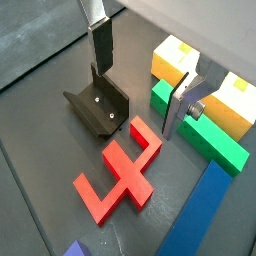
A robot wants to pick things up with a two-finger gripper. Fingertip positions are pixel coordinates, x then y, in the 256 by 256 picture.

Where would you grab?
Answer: [[110, 182], [130, 156]]

